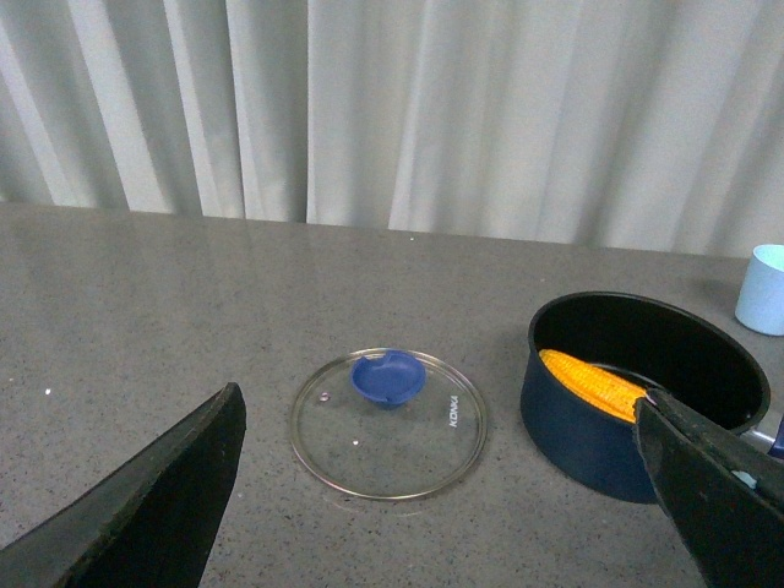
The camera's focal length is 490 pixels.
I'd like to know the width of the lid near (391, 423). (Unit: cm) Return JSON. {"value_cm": 17.0}
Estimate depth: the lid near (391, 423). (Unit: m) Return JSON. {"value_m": 0.423}
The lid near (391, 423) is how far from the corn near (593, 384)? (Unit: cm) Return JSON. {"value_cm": 16.8}
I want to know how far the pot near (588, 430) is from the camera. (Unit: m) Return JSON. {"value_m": 0.342}
